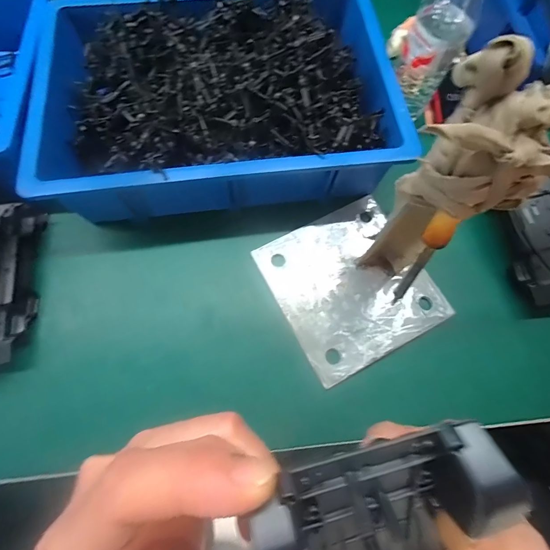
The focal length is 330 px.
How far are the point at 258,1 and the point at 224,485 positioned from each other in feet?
1.654

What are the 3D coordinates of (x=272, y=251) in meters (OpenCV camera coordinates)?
(-0.004, -0.033, 0.441)

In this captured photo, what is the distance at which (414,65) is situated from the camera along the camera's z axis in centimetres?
40.7

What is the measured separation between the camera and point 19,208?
420 mm

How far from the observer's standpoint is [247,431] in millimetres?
148

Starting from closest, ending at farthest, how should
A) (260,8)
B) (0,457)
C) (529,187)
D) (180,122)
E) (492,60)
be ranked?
(492,60) → (529,187) → (180,122) → (260,8) → (0,457)

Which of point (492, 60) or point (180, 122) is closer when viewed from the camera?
point (492, 60)

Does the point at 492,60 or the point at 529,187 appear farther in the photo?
the point at 529,187

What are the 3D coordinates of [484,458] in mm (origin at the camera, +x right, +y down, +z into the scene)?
(61, 53, 99)

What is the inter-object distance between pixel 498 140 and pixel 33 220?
1.701 feet

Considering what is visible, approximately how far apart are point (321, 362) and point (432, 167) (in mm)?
257

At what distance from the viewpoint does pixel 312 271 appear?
0.433m

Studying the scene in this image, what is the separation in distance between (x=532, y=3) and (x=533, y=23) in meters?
0.024

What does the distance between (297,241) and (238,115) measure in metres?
0.178

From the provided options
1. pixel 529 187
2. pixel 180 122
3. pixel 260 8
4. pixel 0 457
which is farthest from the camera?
pixel 0 457

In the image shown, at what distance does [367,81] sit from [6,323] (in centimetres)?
55.6

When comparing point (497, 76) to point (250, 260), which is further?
point (250, 260)

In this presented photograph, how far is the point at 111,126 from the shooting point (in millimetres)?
411

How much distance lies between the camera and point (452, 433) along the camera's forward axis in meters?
0.102

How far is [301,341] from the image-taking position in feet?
1.346

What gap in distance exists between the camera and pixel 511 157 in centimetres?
19.4

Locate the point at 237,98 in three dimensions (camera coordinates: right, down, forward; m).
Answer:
(-0.044, -0.208, 0.369)

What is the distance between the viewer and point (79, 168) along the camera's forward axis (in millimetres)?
432
